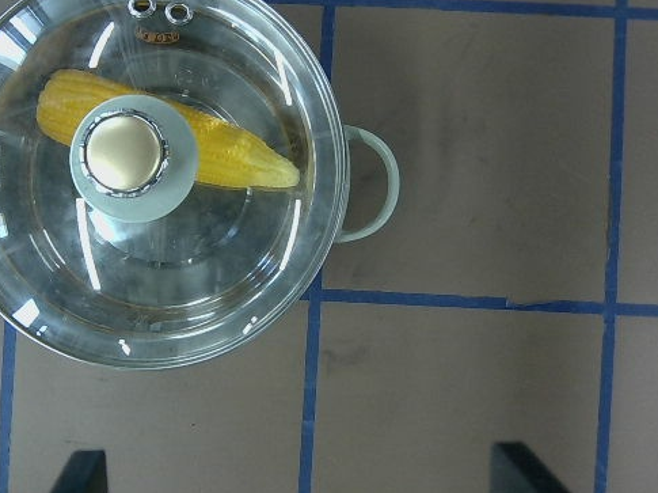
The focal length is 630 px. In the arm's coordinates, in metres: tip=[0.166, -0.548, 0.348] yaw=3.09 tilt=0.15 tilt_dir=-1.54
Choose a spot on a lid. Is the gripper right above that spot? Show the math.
Lid: pixel (130, 246)
Where the gripper would land: (269, 324)
Offset right in the picture ~ -0.102 m
Offset up in the picture ~ 0.063 m
Picture right, in the arm's axes = (cos(yaw), sin(yaw)) = (cos(3.09), sin(3.09)) = (-0.999, 0.052)
Picture up, in the arm's axes = (-sin(yaw), cos(yaw)) = (-0.052, -0.999)
Move = offset right * picture right + offset up * picture up = -0.102 * (-0.999, 0.052) + 0.063 * (-0.052, -0.999) = (0.099, -0.068) m
Goal = tip + move = (0.166, -0.548) + (0.099, -0.068) = (0.265, -0.616) m
Distance to move = sqrt(0.099**2 + (-0.068)**2) = 0.120 m
Lined up (within 0.02 m)? 0.120 >= 0.02, so no
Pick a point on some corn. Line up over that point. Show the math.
Corn: pixel (236, 159)
Where the gripper would land: (269, 324)
Offset right in the picture ~ -0.022 m
Offset up in the picture ~ 0.118 m
Picture right, in the arm's axes = (cos(yaw), sin(yaw)) = (cos(3.09), sin(3.09)) = (-0.999, 0.052)
Picture up, in the arm's axes = (-sin(yaw), cos(yaw)) = (-0.052, -0.999)
Move = offset right * picture right + offset up * picture up = -0.022 * (-0.999, 0.052) + 0.118 * (-0.052, -0.999) = (0.016, -0.119) m
Goal = tip + move = (0.166, -0.548) + (0.016, -0.119) = (0.182, -0.667) m
Distance to move = sqrt(0.016**2 + (-0.119)**2) = 0.120 m
Lined up before the move (within 0.02 m)? 0.120 >= 0.02, so no
